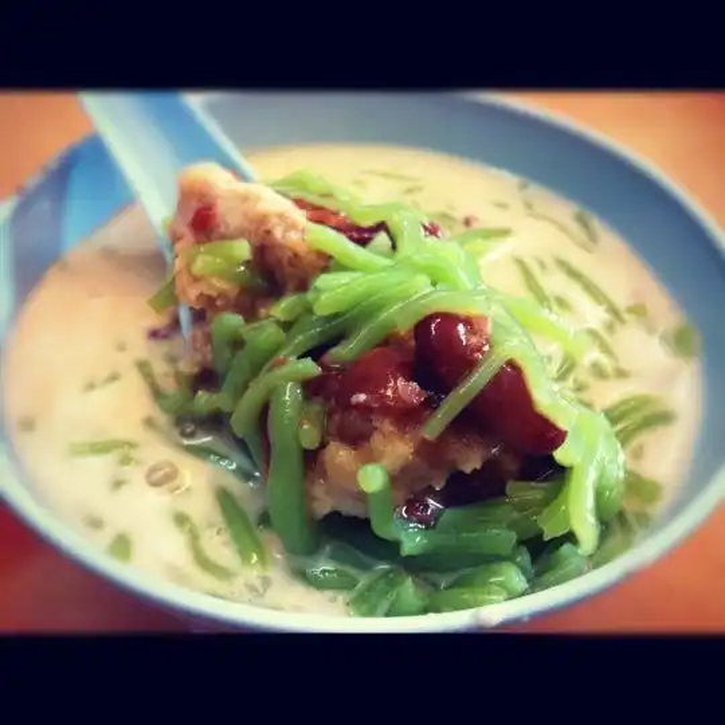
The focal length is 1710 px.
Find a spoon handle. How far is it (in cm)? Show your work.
Position in the image: (159, 151)
Edge pixels: (132, 94), (188, 336)
Apparent span = √((188 - 132)² + (336 - 94)²) = 248 px
Actual span ≈ 3.8 cm
Distance from the camera = focal length × actual span / apparent span = 1710 × 3.8 / 248 = 26.2 cm
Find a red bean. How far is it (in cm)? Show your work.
Position in the image: (501, 391)
Edge pixels: (426, 318), (549, 453)
Apparent span = √((549 - 426)² + (453 - 318)²) = 183 px
Actual span ≈ 2.1 cm
Distance from the camera = focal length × actual span / apparent span = 1710 × 2.1 / 183 = 19.6 cm
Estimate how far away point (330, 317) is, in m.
0.21
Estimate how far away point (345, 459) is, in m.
0.20
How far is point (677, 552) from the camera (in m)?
0.20
